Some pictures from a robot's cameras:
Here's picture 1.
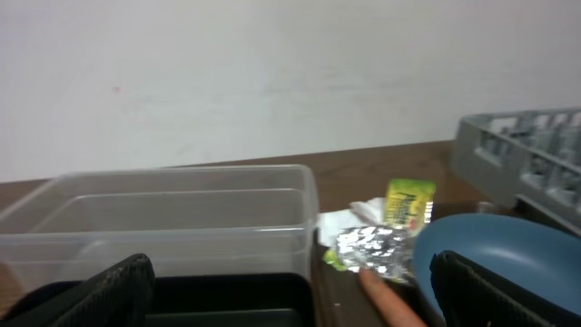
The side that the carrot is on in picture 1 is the right.
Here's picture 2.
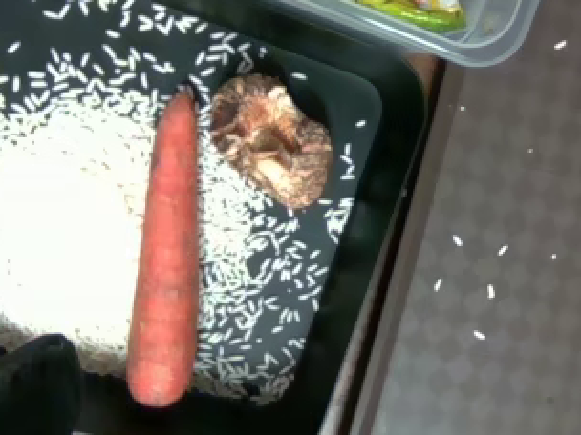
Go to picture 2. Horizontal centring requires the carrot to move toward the right.
